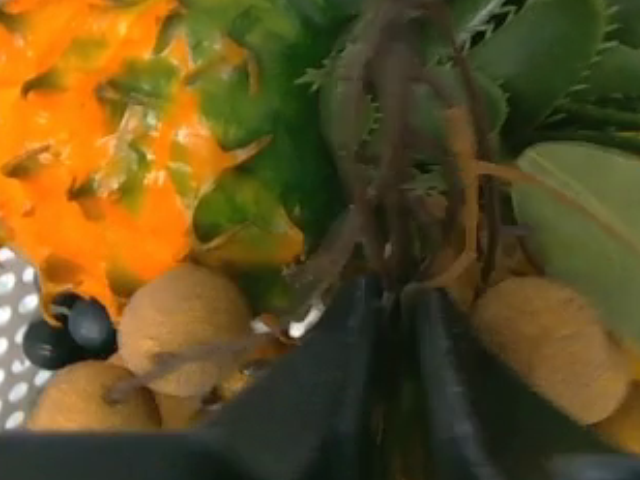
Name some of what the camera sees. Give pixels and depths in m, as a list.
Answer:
- brown twig (392,106): 0.135 m

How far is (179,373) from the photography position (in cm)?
15.1

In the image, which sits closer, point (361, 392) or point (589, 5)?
point (361, 392)

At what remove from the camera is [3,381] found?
0.892 feet

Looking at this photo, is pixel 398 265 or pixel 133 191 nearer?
pixel 398 265

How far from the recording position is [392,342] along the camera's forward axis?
0.405 ft

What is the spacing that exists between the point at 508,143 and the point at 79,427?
92mm

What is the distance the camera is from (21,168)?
166 millimetres

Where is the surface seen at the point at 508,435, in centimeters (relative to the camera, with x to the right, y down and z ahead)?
(1.8, 1.9, 7.8)

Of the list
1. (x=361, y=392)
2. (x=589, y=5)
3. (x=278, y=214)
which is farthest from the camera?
(x=278, y=214)

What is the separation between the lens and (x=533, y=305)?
13.1 cm

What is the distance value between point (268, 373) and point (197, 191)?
0.06 metres

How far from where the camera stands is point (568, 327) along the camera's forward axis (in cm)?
12.8

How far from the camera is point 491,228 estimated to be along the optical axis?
13.9 centimetres

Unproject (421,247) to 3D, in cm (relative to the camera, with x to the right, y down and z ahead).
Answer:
(1.7, 0.1, 13.8)

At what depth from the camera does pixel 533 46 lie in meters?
0.14

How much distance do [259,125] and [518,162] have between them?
47mm
